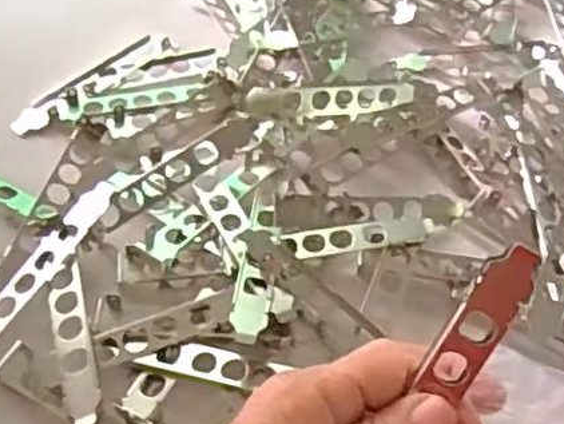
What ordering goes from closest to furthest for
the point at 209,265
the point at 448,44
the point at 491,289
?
the point at 491,289, the point at 209,265, the point at 448,44

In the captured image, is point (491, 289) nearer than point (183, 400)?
Yes

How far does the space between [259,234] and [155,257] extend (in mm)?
57

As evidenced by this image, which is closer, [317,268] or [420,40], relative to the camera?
[317,268]

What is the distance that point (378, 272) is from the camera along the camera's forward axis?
0.420 meters

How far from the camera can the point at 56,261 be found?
0.419 m

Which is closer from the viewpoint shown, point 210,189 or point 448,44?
point 210,189

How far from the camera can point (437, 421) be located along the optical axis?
0.286m

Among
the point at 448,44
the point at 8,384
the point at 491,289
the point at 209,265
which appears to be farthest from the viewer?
the point at 448,44

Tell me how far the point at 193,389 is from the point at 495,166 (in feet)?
0.751

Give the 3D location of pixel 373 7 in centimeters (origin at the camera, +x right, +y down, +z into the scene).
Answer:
(6.7, -15.1, 55.7)

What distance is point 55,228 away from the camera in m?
0.425

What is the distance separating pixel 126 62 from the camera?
1.679ft

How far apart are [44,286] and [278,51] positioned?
221 millimetres

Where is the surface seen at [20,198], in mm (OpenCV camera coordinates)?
(-150, -8, 449)

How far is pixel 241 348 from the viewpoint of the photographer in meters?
0.401

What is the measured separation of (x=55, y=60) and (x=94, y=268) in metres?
0.212

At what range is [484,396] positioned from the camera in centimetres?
31.5

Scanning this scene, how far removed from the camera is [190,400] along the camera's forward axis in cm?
38.5

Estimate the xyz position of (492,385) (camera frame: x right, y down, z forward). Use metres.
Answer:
(0.087, 0.072, 0.317)

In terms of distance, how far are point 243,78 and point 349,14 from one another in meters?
0.105

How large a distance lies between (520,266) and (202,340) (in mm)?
183

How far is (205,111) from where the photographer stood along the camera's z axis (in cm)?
49.2
